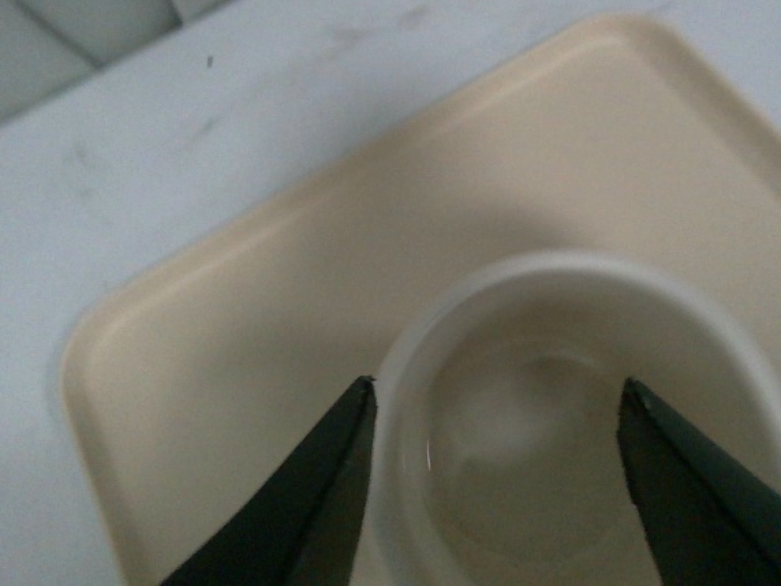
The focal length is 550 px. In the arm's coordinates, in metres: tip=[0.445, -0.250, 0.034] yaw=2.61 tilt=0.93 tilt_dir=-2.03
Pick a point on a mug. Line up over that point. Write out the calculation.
Mug: pixel (548, 465)
Going straight down, the gripper lands at: (483, 437)
Gap right in the image ≈ 0.022 m
Gap up in the image ≈ -0.009 m
Image right, in the arm's axes = (cos(yaw), sin(yaw)) = (cos(2.61), sin(2.61)) = (-0.862, 0.507)
Image up, in the arm's axes = (-sin(yaw), cos(yaw)) = (-0.507, -0.862)
Move = gap right * image right + gap up * image up = 0.022 * (-0.862, 0.507) + (-0.009) * (-0.507, -0.862) = (-0.014, 0.019) m
New position = tip + move = (0.445, -0.250) + (-0.014, 0.019) = (0.431, -0.231) m
Distance to move = sqrt((-0.014)^2 + 0.019^2) = 0.024 m
Lined up before the move (within 0.02 m)? 0.024 >= 0.02, so no
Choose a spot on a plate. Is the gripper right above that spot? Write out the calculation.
Plate: pixel (258, 287)
Going straight down, the gripper lands at: (483, 437)
Gap right in the image ≈ -0.092 m
Gap up in the image ≈ 0.060 m
Image right, in the arm's axes = (cos(yaw), sin(yaw)) = (cos(2.61), sin(2.61)) = (-0.862, 0.507)
Image up, in the arm's axes = (-sin(yaw), cos(yaw)) = (-0.507, -0.862)
Move = gap right * image right + gap up * image up = -0.092 * (-0.862, 0.507) + 0.060 * (-0.507, -0.862) = (0.049, -0.098) m
New position = tip + move = (0.445, -0.250) + (0.049, -0.098) = (0.494, -0.348) m
Distance to move = sqrt(0.049^2 + (-0.098)^2) = 0.110 m
Lined up (within 0.02 m)? 0.110 >= 0.02, so no
